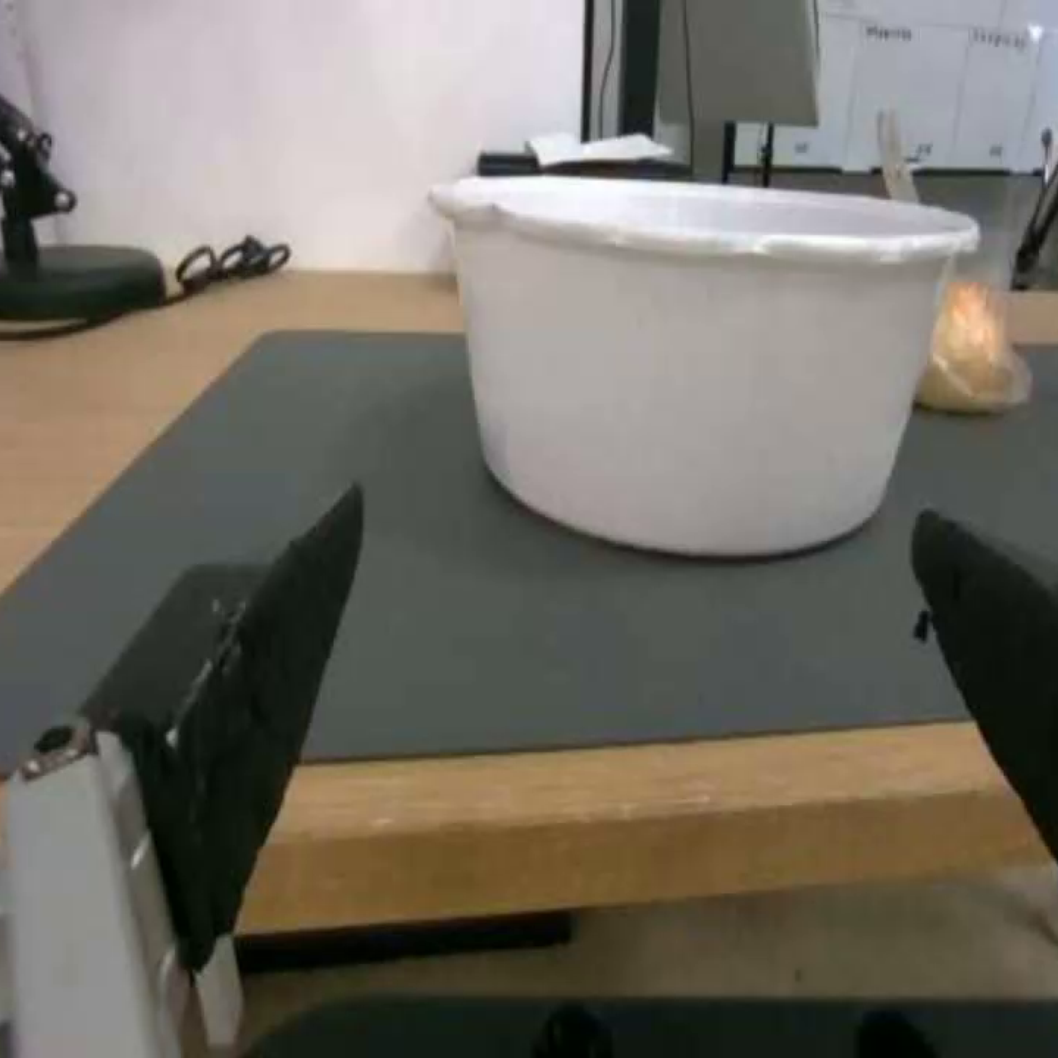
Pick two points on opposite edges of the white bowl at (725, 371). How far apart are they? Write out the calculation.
Real span ≈ 17.8 cm
Endpoints: (467, 351), (915, 386)
Span in the image = √((915 - 467)² + (386 - 351)²) = 449 px
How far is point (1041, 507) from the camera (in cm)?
32.9
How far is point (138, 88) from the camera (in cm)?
71.8
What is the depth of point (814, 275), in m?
0.227
